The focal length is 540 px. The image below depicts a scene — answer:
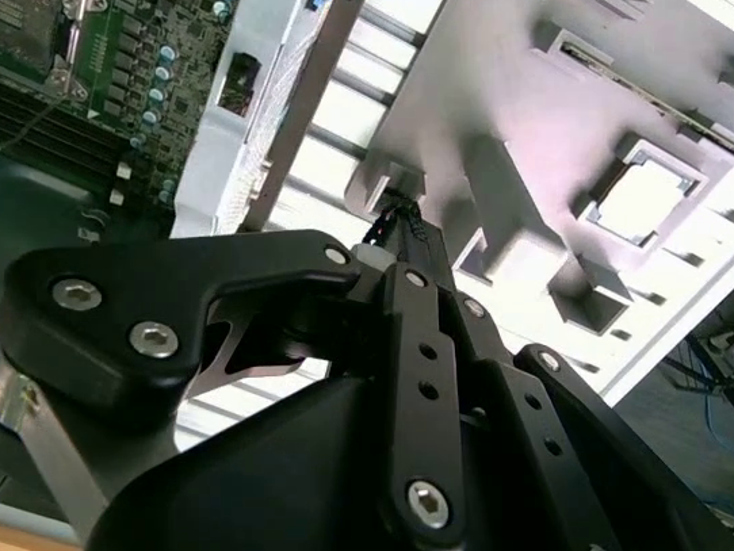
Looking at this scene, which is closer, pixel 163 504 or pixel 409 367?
pixel 163 504

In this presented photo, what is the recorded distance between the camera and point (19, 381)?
0.076m

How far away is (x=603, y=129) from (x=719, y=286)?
0.554 ft

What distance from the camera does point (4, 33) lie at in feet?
1.011

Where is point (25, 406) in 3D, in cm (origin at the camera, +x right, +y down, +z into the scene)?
(-4.9, 1.9, 7.7)

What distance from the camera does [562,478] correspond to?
0.257 feet

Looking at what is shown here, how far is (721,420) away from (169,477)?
1920 mm

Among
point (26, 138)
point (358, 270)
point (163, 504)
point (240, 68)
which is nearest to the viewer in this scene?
point (163, 504)

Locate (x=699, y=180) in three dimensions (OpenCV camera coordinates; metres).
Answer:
(0.214, -0.061, 0.341)

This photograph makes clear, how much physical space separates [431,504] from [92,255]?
6.2 centimetres

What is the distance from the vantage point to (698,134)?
12.59 inches

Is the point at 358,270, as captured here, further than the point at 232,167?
No

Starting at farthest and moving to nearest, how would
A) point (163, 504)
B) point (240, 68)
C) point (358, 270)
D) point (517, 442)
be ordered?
point (240, 68) → point (358, 270) → point (517, 442) → point (163, 504)

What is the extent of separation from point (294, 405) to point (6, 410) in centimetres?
4.4

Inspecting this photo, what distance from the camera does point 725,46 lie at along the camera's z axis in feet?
1.020

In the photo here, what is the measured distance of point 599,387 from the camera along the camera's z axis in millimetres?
461

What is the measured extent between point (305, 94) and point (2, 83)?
0.607 ft

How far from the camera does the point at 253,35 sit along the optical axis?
167 mm

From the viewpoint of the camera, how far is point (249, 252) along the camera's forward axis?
0.337 feet

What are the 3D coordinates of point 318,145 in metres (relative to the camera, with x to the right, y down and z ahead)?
(-0.032, -0.087, 0.358)

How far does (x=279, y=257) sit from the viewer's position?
0.346 ft

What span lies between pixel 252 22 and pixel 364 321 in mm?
107

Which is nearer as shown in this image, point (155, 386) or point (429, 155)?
point (155, 386)
